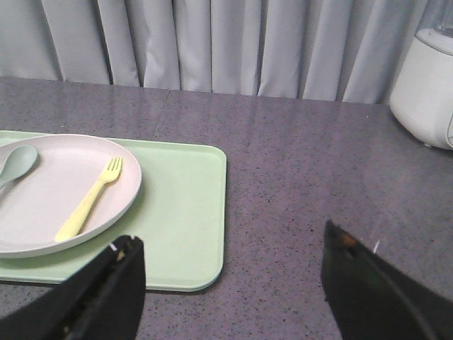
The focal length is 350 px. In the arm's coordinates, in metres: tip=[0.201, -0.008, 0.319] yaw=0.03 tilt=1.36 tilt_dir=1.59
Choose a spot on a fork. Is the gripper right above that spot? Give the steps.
Fork: at (69, 229)
Where the gripper would land: below the picture
Error right in the picture ≈ -0.169 m
Error up in the picture ≈ 0.206 m
Picture right, in the arm's axes = (cos(yaw), sin(yaw)) = (cos(0.03), sin(0.03)) = (1.000, 0.030)
Picture up, in the arm's axes = (-sin(yaw), cos(yaw)) = (-0.030, 1.000)
Move = error right × picture right + error up × picture up = -0.169 × (1.000, 0.030) + 0.206 × (-0.030, 1.000) = (-0.175, 0.201) m
New position = tip + move = (0.201, -0.008) + (-0.175, 0.201) = (0.026, 0.193) m
Length of the move = √((-0.175)² + 0.201²) = 0.267 m
Lined up (within 0.02 m)? 0.267 ≥ 0.02, so no
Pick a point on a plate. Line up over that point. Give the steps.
Plate: at (37, 202)
Where the gripper would land: below the picture
Error right in the picture ≈ -0.228 m
Error up in the picture ≈ 0.257 m
Picture right, in the arm's axes = (cos(yaw), sin(yaw)) = (cos(0.03), sin(0.03)) = (1.000, 0.030)
Picture up, in the arm's axes = (-sin(yaw), cos(yaw)) = (-0.030, 1.000)
Move = error right × picture right + error up × picture up = -0.228 × (1.000, 0.030) + 0.257 × (-0.030, 1.000) = (-0.236, 0.250) m
New position = tip + move = (0.201, -0.008) + (-0.236, 0.250) = (-0.035, 0.242) m
Length of the move = √((-0.236)² + 0.250²) = 0.344 m
Lined up to begin with (within 0.02 m)? 0.344 ≥ 0.02, so no
